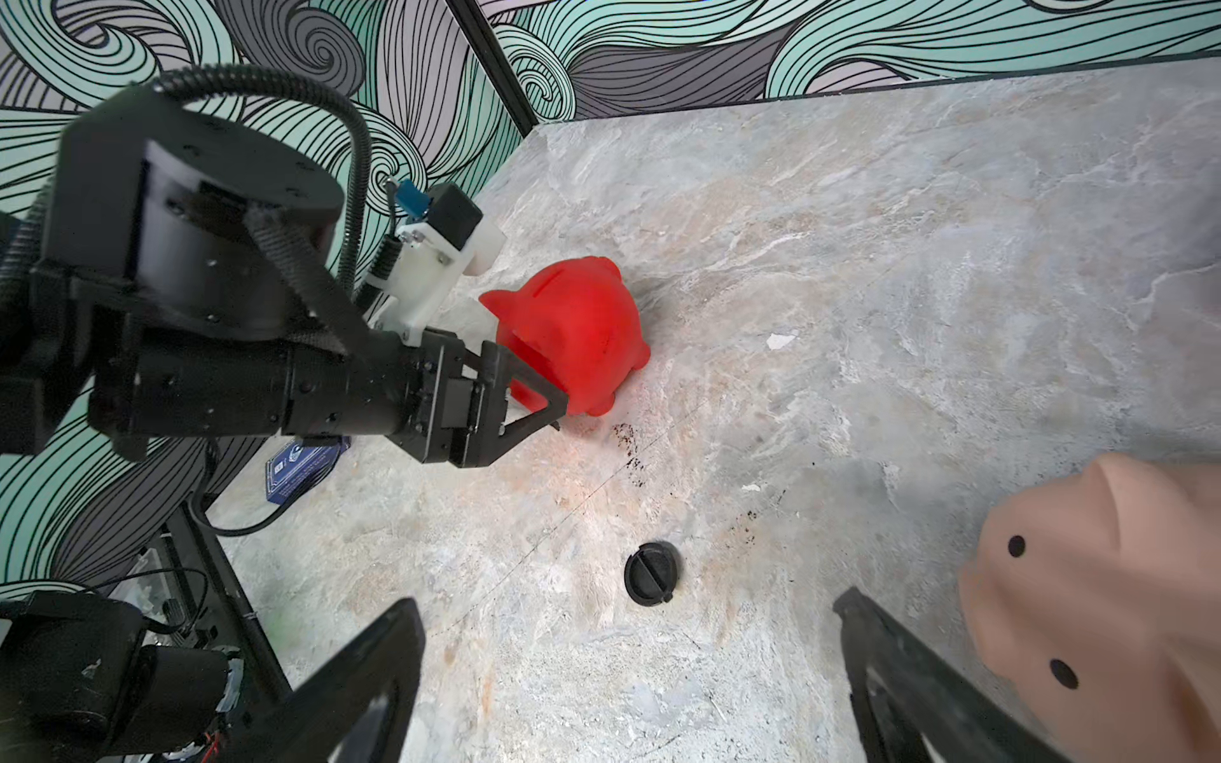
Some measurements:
I want the one farther from the camera, the loose black plug located at 653,573 or the blue card located at 300,465. -> the blue card
How wide does the loose black plug located at 653,573 measure? -> 3.8 centimetres
Determine the distance from the blue card located at 300,465 to the loose black plug located at 653,573. -> 40.8 centimetres
